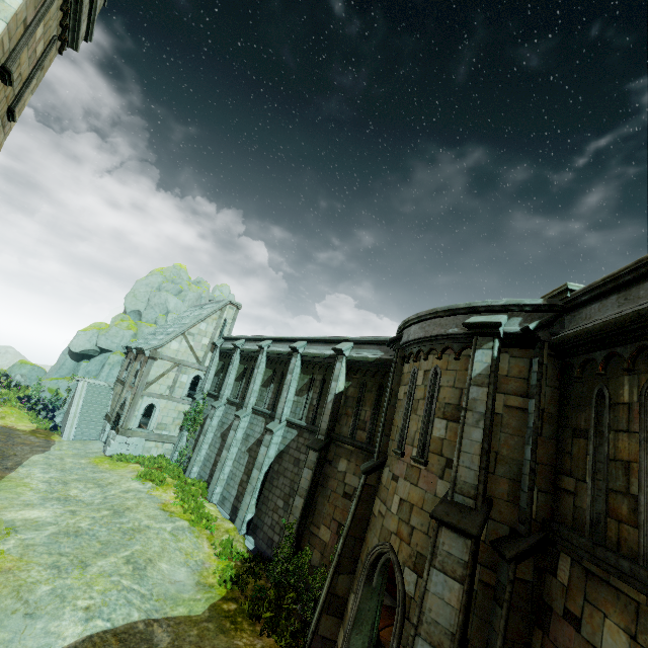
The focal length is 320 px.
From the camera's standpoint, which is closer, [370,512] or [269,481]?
[370,512]

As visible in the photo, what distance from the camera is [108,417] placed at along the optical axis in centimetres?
2577

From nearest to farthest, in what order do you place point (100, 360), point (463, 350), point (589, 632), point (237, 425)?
point (589, 632)
point (463, 350)
point (237, 425)
point (100, 360)

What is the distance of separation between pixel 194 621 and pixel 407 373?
31.9 ft

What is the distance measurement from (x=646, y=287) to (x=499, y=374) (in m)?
3.19

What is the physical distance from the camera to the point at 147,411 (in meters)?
30.8

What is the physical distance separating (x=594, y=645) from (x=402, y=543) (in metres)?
3.97

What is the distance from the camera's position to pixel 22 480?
15.4 m

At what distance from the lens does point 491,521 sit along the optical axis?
6719 mm

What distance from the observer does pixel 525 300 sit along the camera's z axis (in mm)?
7449

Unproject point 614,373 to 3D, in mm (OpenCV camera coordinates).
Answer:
(4963, 840, 5543)

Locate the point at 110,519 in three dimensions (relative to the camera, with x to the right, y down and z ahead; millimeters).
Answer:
(-8639, 7941, 13133)

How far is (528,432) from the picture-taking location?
686 cm

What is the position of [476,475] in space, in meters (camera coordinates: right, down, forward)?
(3.27, 3.25, 6.96)

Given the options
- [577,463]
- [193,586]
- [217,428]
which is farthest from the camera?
[217,428]

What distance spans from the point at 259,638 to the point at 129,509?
8.41m

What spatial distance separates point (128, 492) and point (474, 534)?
17062mm

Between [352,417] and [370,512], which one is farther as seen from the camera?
[352,417]

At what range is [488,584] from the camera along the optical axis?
6344 mm

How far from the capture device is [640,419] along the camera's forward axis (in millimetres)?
4824

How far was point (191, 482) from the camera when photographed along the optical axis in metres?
19.5

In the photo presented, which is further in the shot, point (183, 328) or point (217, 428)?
point (183, 328)

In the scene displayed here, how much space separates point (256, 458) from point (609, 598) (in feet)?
48.1
